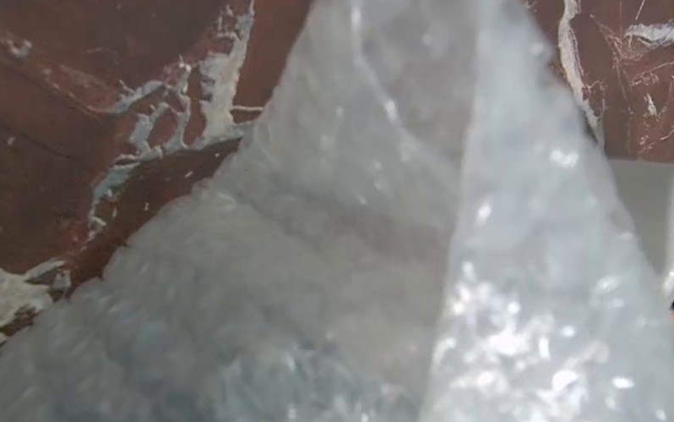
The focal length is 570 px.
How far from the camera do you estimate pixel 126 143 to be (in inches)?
5.65

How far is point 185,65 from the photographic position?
0.502ft

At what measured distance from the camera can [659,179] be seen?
0.251m

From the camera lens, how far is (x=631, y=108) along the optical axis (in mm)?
315

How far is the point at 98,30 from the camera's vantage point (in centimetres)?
13.7

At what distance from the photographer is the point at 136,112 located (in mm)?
145

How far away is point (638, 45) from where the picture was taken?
1.032 ft
